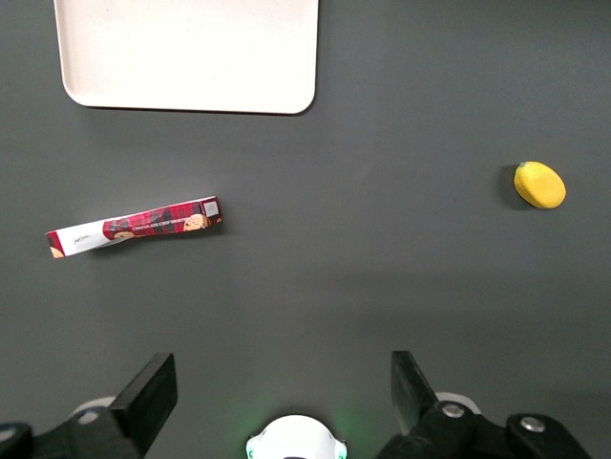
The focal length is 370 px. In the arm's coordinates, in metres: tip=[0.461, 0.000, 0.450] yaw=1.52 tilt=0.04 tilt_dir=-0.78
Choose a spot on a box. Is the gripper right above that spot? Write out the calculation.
Box: pixel (135, 226)
Going straight down, the gripper lands at: (306, 215)
Offset right in the picture ≈ -0.240 m
Offset up in the picture ≈ -0.006 m
Picture right, in the arm's axes = (cos(yaw), sin(yaw)) = (cos(1.52), sin(1.52)) = (0.051, 0.999)
Picture up, in the arm's axes = (-sin(yaw), cos(yaw)) = (-0.999, 0.051)
Move = offset right * picture right + offset up * picture up = -0.240 * (0.051, 0.999) + (-0.006) * (-0.999, 0.051) = (-0.006, -0.240) m
Goal = tip + move = (0.461, 0.000) + (-0.006, -0.240) = (0.455, -0.240) m
Length of the move = sqrt((-0.006)^2 + (-0.240)^2) = 0.240 m
Lined up (within 0.02 m)? 0.240 >= 0.02, so no
